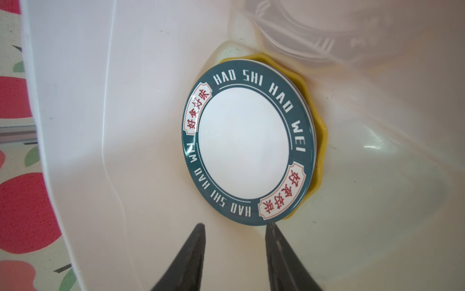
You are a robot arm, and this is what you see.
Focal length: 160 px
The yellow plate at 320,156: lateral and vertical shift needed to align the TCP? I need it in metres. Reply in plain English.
0.084 m to the right and 0.003 m up, then it's aligned.
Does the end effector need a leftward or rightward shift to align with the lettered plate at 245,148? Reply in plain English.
Pretty sure it's right.
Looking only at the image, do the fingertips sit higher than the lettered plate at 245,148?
No.
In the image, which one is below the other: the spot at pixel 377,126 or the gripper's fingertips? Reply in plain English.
In the image, the gripper's fingertips are below the spot at pixel 377,126.
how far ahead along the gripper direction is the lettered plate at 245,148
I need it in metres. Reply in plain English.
The lettered plate at 245,148: 0.119 m.
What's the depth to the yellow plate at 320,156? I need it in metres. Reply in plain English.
About 0.157 m from the camera.
